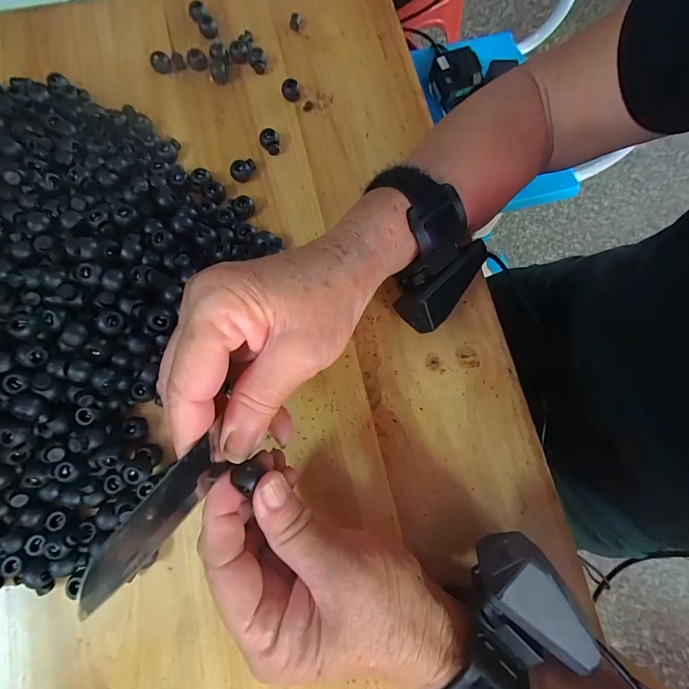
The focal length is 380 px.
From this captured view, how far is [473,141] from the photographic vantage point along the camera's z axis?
0.783 ft

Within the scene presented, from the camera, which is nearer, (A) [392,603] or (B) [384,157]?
(A) [392,603]

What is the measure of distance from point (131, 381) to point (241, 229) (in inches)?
5.20

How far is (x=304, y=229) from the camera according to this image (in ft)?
0.96

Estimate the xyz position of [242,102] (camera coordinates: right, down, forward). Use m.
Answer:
(-0.086, -0.203, 0.318)

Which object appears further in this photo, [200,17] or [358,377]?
[200,17]

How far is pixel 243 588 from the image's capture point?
0.16 m

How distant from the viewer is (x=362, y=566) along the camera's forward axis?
0.16 m

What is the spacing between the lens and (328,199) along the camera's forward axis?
30.2cm

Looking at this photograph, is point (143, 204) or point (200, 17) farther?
point (200, 17)

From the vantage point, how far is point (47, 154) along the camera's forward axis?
26.8 centimetres

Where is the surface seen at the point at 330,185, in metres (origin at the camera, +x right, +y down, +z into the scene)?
(-0.011, -0.128, 0.305)

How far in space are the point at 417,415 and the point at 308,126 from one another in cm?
25.0

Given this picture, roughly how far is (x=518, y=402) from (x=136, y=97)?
0.39 m

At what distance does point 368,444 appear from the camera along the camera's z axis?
0.844ft

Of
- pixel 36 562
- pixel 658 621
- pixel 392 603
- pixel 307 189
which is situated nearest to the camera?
pixel 392 603

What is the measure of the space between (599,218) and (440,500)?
1210mm

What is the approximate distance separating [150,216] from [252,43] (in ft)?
0.64

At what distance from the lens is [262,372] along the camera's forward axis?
6.56 inches

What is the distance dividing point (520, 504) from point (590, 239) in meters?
1.14

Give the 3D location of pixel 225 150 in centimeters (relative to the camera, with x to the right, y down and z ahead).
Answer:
(-9.7, -15.9, 31.0)

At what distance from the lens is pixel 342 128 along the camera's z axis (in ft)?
1.04

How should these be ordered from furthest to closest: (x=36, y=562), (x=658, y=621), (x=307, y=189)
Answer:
(x=658, y=621) > (x=307, y=189) > (x=36, y=562)
